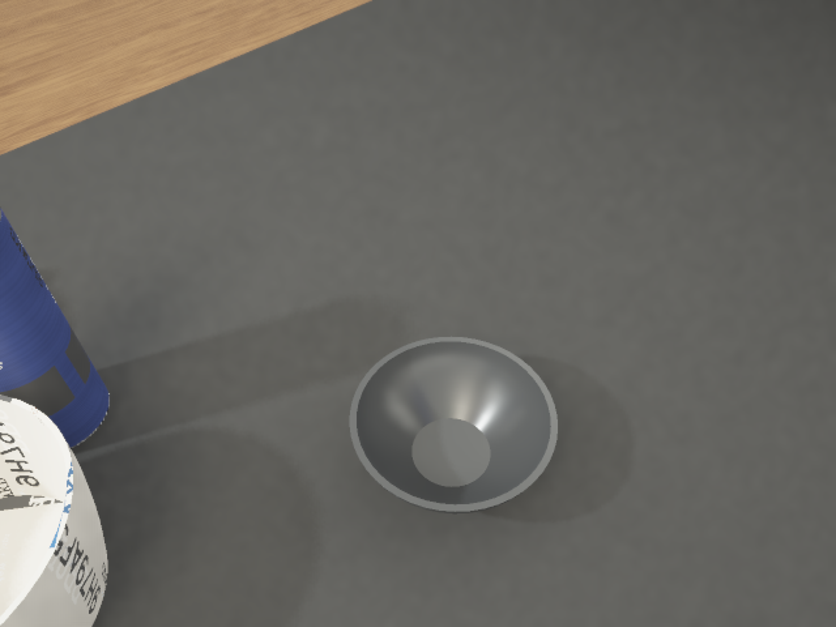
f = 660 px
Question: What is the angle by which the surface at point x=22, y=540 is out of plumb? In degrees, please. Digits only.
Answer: 90

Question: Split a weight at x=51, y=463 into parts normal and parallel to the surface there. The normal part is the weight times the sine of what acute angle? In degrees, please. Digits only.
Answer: 10

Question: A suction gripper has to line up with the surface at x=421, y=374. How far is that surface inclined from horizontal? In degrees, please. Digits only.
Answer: 52

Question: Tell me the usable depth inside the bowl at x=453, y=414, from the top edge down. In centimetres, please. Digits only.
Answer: 3

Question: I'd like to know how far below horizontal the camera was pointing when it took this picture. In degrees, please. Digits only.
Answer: 47

